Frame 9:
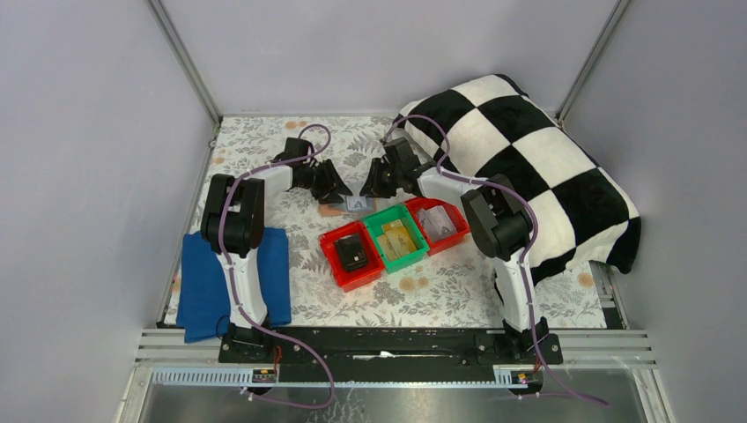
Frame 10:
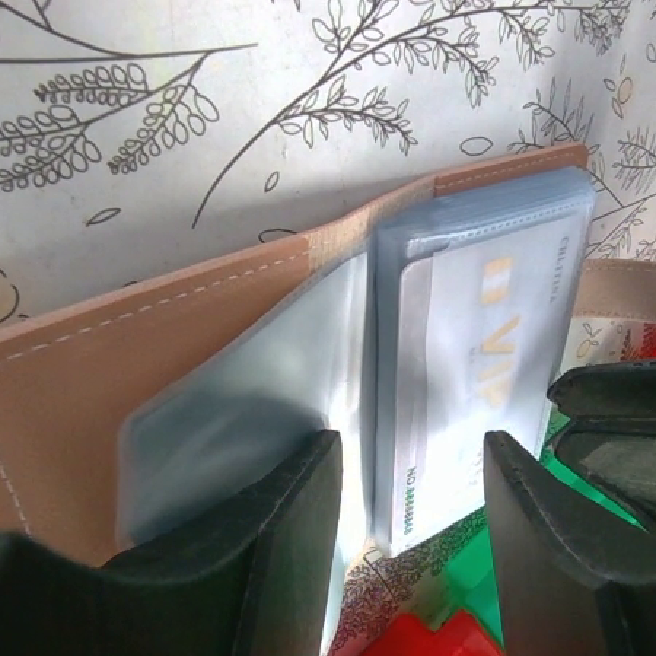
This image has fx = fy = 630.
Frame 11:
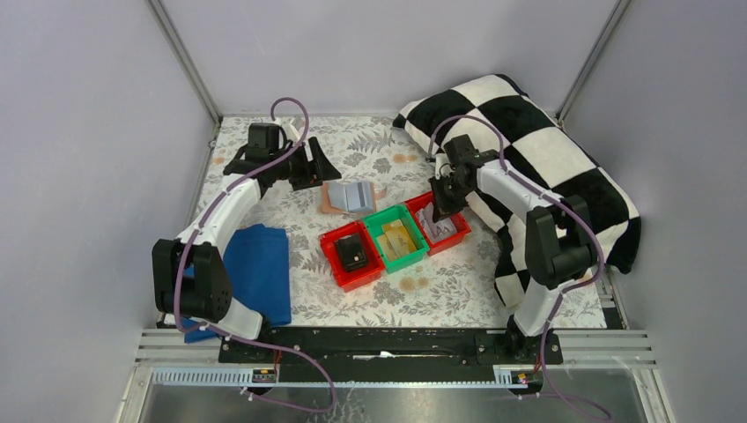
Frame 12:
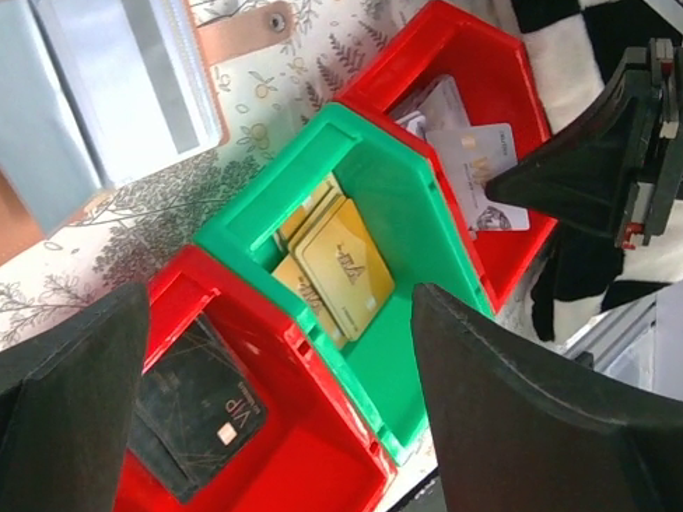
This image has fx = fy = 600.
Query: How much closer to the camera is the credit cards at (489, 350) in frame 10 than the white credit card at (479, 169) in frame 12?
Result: 10 in.
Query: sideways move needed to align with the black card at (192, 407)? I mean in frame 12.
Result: Left by 2 in.
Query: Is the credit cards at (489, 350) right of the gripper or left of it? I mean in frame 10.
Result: Right.
